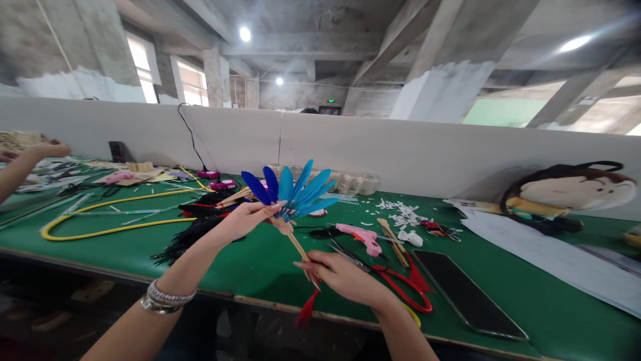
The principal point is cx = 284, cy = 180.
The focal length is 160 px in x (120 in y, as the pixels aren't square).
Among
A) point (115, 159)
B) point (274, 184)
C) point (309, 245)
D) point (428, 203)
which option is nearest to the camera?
point (274, 184)

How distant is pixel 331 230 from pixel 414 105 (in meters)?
2.17

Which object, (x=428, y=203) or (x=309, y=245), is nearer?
(x=309, y=245)

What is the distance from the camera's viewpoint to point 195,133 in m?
0.74

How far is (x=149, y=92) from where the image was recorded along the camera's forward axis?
12.508 feet

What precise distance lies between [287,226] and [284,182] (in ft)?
0.32

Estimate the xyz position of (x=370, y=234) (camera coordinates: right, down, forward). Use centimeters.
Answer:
(21.9, 18.3, 40.2)

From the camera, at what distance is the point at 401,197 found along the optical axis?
0.70 m

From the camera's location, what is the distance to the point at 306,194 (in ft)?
0.78

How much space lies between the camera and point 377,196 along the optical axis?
2.267 ft

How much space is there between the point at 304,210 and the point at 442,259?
0.39 m

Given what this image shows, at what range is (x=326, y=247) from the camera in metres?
0.38

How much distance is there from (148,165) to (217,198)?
0.54 meters

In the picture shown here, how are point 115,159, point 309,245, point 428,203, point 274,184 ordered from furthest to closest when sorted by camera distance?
1. point 115,159
2. point 428,203
3. point 309,245
4. point 274,184

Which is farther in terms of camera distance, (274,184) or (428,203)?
(428,203)

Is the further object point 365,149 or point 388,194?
point 388,194

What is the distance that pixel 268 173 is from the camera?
9.32 inches

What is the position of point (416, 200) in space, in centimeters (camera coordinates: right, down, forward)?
(57.4, 11.8, 68.6)

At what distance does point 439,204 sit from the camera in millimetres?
663

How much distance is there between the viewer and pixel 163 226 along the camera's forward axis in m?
0.41

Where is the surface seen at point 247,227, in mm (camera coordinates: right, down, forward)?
(-53, 90, 229)

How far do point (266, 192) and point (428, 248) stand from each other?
0.47 metres

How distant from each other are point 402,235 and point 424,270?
0.12 meters
